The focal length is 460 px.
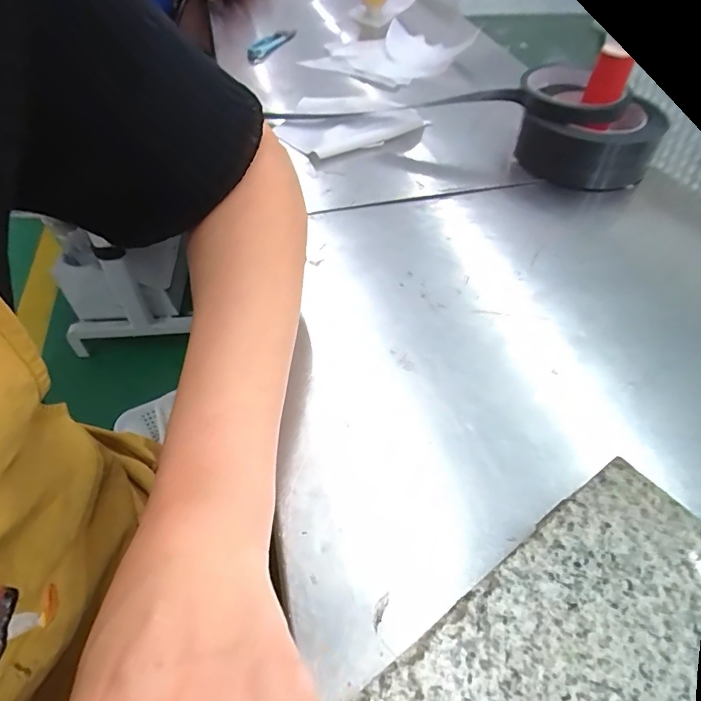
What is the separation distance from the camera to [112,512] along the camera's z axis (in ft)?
0.954

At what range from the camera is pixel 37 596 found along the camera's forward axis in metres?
0.223

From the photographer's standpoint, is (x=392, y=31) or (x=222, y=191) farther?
(x=392, y=31)

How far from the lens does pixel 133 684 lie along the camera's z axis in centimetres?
12.4

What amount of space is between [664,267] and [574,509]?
32.2 centimetres

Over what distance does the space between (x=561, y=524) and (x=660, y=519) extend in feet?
0.148

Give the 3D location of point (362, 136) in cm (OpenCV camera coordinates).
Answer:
(1.2, -21.9, 47.5)

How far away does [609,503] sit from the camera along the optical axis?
21.5cm

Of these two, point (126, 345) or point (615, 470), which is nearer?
point (615, 470)

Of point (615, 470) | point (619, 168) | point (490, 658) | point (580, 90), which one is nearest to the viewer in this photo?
point (490, 658)

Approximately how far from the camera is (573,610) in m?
0.187

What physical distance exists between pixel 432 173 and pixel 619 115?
0.174 m

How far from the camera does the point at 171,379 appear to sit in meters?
1.261

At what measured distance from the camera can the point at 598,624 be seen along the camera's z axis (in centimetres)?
18.4

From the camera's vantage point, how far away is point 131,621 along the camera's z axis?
138 mm

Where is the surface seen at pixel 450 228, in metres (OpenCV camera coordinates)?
(0.097, -0.117, 0.446)

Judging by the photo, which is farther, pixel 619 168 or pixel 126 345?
pixel 126 345

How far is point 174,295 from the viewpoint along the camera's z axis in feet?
4.028

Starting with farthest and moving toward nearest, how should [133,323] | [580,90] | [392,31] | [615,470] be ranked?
1. [133,323]
2. [392,31]
3. [580,90]
4. [615,470]

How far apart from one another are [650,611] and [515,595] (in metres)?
0.053

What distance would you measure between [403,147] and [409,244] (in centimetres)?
10.0

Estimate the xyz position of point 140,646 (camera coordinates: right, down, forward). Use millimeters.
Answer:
(-60, 85, 133)

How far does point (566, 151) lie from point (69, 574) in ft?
1.614
